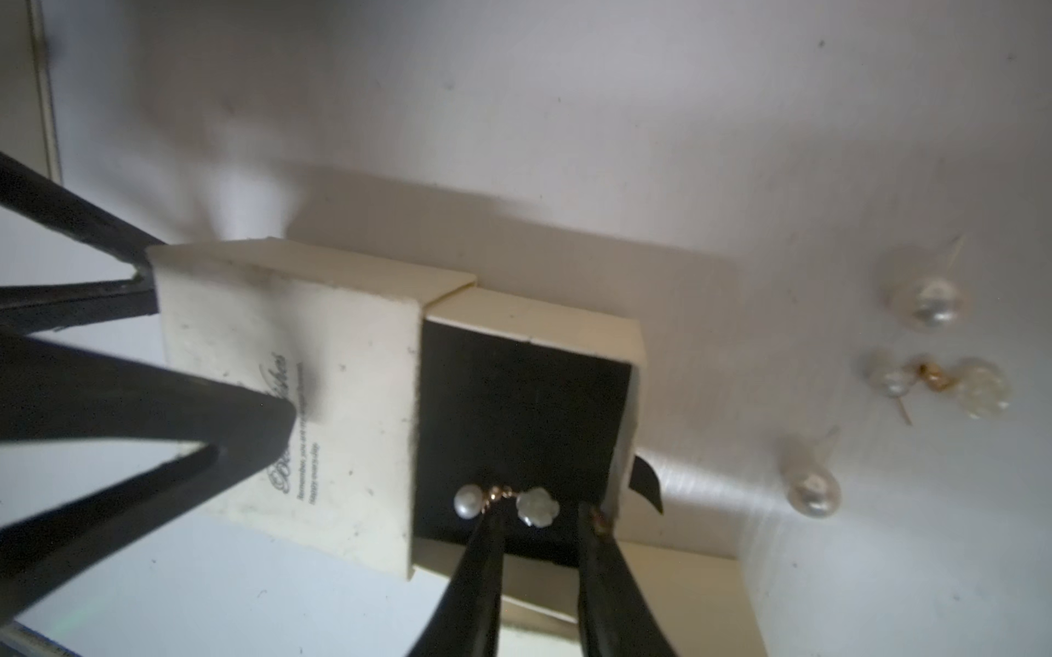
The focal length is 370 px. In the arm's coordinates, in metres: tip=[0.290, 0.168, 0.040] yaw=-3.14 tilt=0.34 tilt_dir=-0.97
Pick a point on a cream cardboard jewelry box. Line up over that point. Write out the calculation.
Cream cardboard jewelry box: at (363, 336)
Spot straight below the gripper: (547, 468)
Error right in the image ≈ -0.039 m
Error up in the image ≈ 0.048 m
Image right, in the arm's axes = (cos(yaw), sin(yaw)) = (cos(-3.14), sin(-3.14)) = (-1.000, -0.002)
Image up, in the arm's axes = (-sin(yaw), cos(yaw)) = (0.002, -1.000)
Move = error right · image right + error up · image up = -0.039 · (-1.000, -0.002) + 0.048 · (0.002, -1.000) = (0.039, -0.048) m
New position = tip + move = (0.290, 0.168) + (0.039, -0.048) = (0.329, 0.120) m
Length of the move = √(0.039² + (-0.048)²) = 0.062 m
Lined up before moving (within 0.02 m)? 0.062 ≥ 0.02, so no
